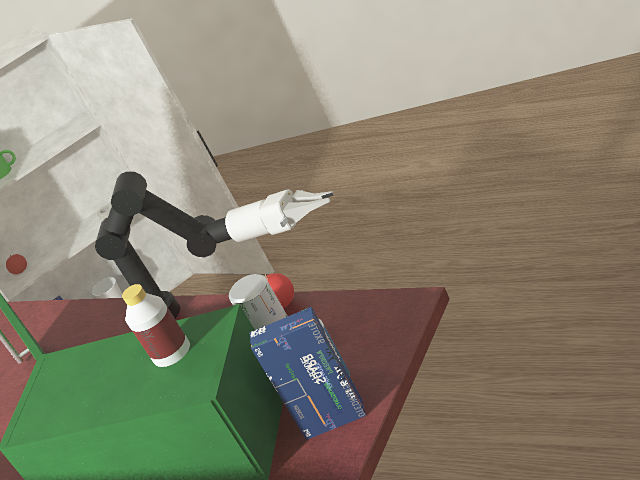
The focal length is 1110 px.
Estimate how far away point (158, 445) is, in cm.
154.1
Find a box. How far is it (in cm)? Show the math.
Pixel: (307, 373)
Opposite edges: (277, 390), (338, 357)
Span in the image = √((338 - 277)² + (390 - 357)²) = 69 px
Real span ≈ 9.7 cm
Distance = focal length · real span / span in the image = 1110 · 9.7 / 69 = 156.0 cm
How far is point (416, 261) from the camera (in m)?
3.354
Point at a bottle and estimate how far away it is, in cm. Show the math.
Pixel: (154, 326)
Opposite edges: (128, 287), (177, 361)
Span in the image = √((177 - 128)² + (361 - 287)²) = 89 px
Real span ≈ 12.8 cm
Distance = focal length · real span / span in the image = 1110 · 12.8 / 89 = 159.6 cm
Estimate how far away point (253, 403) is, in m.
1.583
